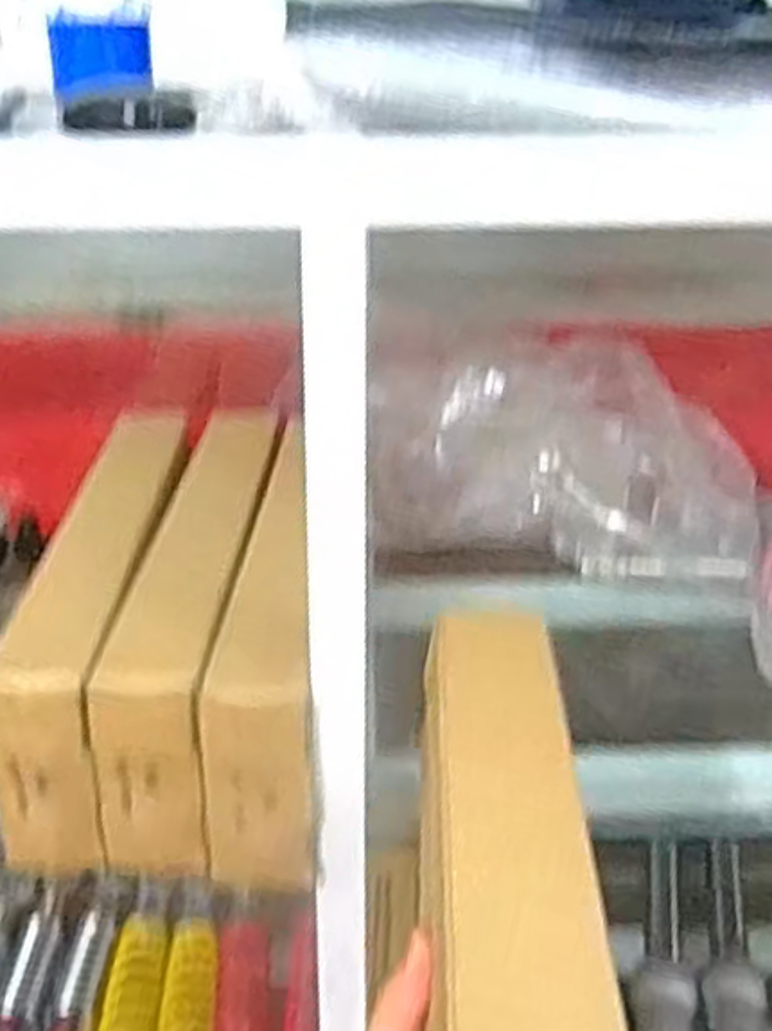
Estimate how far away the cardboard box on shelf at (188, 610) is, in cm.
71.5
